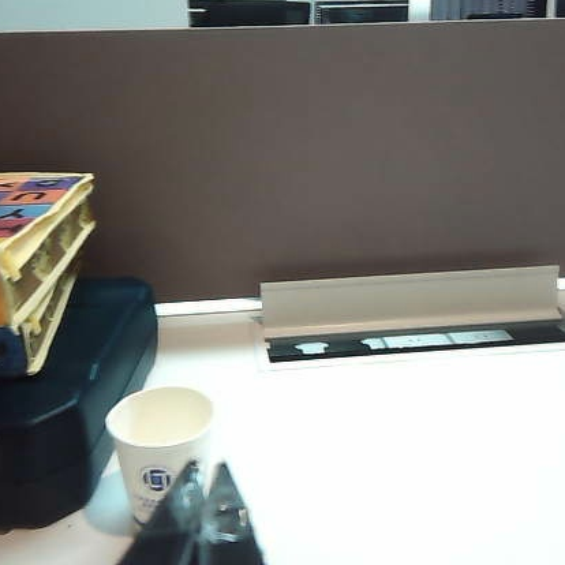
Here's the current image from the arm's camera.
Query: Work out how far left or right the cup is from the claw. No need to be exact. Write numbers in words.
Result: Left six centimetres.
Query: Given the gripper's current pointing direction, how far ahead of the fingertips is the cup? No need to be exact. Write numbers in words.
Result: Twenty-two centimetres.
